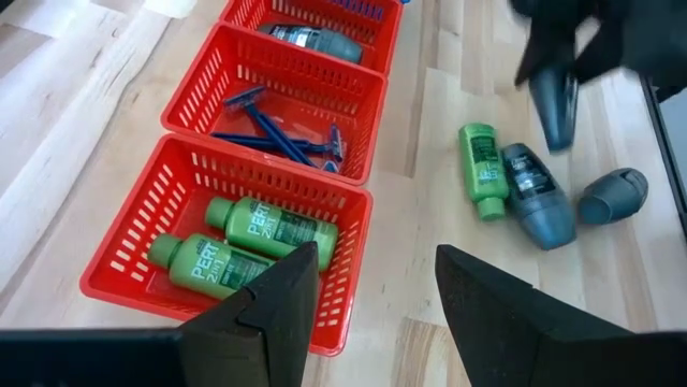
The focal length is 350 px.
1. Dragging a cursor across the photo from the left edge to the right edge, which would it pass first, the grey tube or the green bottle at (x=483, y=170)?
the grey tube
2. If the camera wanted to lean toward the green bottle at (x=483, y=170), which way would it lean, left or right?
right
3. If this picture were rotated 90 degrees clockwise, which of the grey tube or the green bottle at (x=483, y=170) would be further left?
the green bottle
